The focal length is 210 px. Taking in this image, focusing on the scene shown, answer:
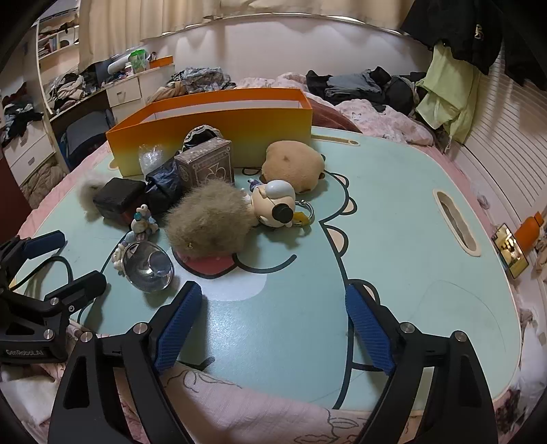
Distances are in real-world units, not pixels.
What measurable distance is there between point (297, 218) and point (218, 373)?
0.112 metres

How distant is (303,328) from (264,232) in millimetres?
75

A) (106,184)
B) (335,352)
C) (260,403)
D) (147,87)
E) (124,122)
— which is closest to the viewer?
(260,403)

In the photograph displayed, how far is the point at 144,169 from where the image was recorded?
0.180 metres

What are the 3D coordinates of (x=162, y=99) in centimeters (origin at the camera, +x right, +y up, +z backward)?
(-73.4, 87.6, -107.6)

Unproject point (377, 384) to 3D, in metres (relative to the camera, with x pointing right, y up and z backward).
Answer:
(0.057, -0.084, -0.080)

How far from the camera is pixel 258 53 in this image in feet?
3.371

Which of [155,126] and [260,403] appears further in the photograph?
[155,126]

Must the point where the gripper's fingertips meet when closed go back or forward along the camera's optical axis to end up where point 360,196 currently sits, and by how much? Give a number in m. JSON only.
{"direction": "forward", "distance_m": 0.059}

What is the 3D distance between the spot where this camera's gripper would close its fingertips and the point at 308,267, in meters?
0.026

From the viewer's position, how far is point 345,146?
267mm

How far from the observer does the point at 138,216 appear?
0.133 meters

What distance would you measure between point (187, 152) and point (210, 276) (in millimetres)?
85

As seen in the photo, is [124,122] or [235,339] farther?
[124,122]

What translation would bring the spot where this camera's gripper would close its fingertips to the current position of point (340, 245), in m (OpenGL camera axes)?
(0.049, 0.025, -0.019)

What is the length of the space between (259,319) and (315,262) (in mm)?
53

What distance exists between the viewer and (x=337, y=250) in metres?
0.145

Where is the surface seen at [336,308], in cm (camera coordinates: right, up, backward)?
(3.8, -4.6, -11.5)

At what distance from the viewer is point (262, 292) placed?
123 millimetres

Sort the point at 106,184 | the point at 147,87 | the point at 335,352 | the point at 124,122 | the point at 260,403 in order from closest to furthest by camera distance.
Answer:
the point at 260,403 → the point at 335,352 → the point at 106,184 → the point at 124,122 → the point at 147,87

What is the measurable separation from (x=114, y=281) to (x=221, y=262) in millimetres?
87

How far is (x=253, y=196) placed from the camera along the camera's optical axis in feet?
0.478

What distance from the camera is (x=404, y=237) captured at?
0.501 ft

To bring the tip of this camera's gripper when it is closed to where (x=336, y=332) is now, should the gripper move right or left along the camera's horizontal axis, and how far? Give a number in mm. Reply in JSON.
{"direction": "right", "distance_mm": 35}

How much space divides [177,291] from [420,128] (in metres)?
1.110

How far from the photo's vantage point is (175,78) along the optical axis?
109.9 centimetres

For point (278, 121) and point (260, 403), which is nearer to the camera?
point (260, 403)
